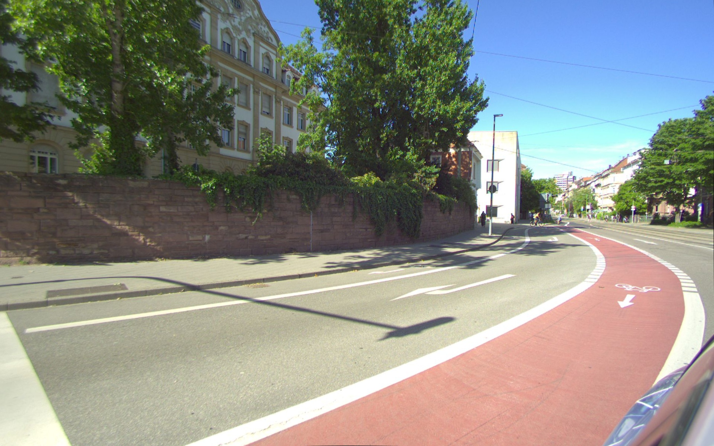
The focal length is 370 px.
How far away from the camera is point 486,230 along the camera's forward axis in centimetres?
3034

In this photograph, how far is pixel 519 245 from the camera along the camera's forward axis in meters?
19.6

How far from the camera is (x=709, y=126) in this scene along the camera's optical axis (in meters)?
39.9

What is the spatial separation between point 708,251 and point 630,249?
2792 millimetres

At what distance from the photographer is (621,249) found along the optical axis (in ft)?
54.9

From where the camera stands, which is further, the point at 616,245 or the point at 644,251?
the point at 616,245

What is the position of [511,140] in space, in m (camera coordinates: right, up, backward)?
(24.21, 11.42, -55.94)

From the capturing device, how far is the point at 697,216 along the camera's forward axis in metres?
59.5

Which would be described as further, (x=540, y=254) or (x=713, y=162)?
(x=713, y=162)

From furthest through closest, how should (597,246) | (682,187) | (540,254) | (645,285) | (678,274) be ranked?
(682,187), (597,246), (540,254), (678,274), (645,285)

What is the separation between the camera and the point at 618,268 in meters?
11.0

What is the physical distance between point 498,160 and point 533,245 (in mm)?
41888

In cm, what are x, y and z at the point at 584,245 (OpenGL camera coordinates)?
(1193, -133, -1901)

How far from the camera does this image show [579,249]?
16.9 metres

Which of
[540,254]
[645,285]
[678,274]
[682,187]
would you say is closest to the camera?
[645,285]

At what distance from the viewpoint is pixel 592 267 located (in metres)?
11.4

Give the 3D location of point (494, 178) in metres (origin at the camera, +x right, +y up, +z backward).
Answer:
(21.93, 6.05, -57.12)

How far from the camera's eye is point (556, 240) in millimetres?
22684

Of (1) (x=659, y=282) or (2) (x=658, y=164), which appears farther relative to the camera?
(2) (x=658, y=164)

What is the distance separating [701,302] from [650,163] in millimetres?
67692

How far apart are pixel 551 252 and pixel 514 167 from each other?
44.0m

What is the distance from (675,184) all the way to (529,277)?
59897 millimetres

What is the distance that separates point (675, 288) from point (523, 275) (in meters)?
3.03
